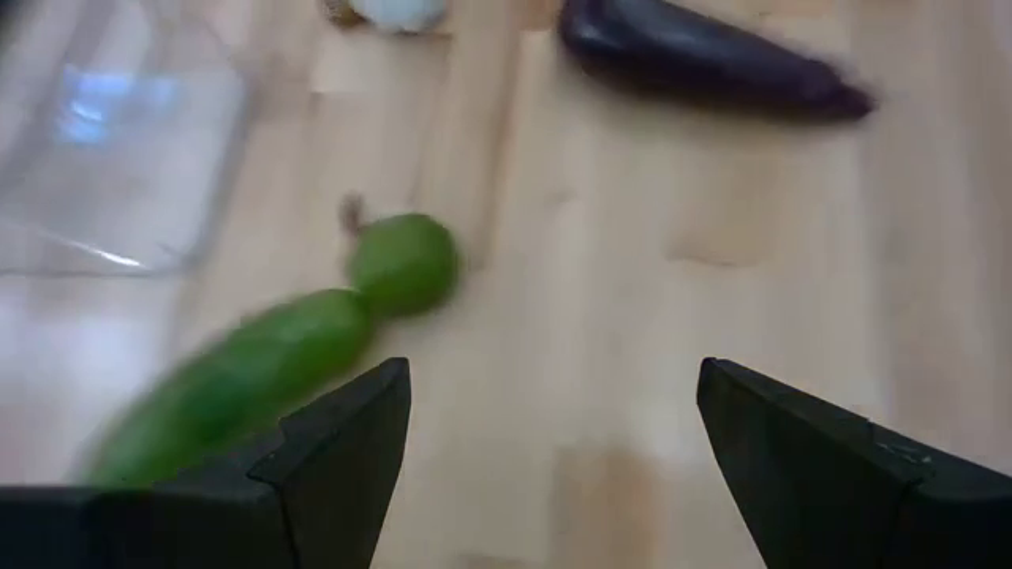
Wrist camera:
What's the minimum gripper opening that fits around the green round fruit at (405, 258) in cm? approx. 5.0 centimeters
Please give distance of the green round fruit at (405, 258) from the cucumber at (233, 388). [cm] approx. 9.5 centimeters
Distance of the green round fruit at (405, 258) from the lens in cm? approx. 22.6 centimeters
